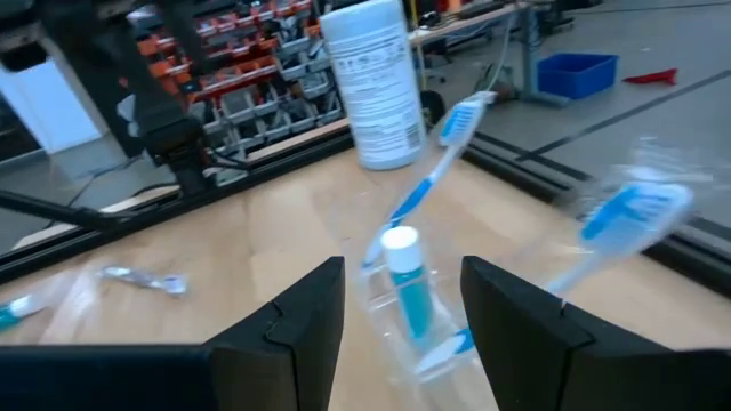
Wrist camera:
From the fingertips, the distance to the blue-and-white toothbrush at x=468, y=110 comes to 13.3cm.
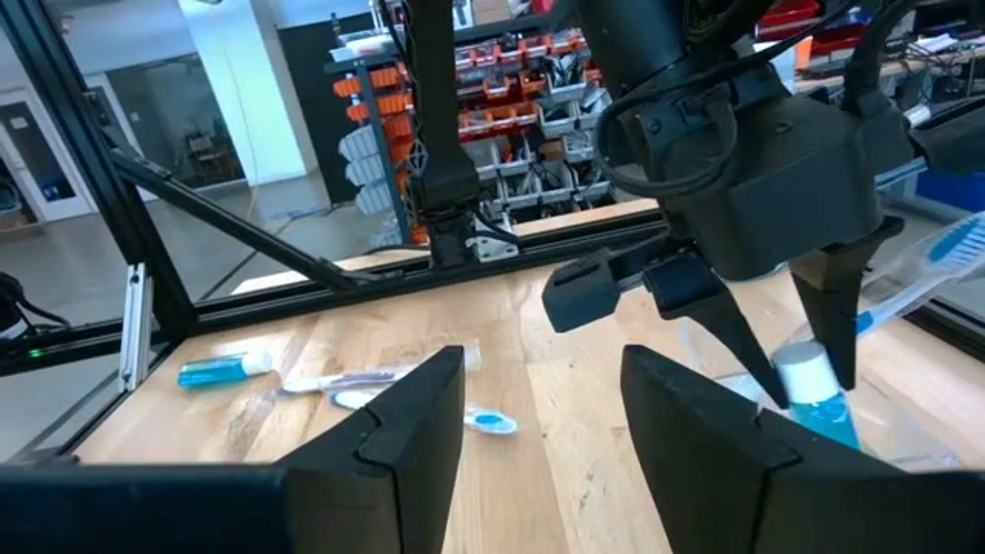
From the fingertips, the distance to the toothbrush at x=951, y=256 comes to 18.6cm.
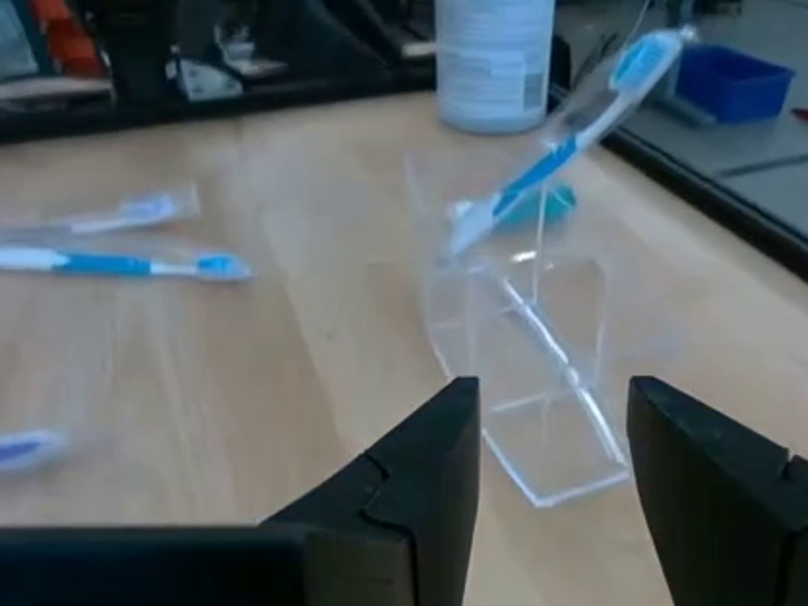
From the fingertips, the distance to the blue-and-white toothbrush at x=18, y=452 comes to 26.2cm.
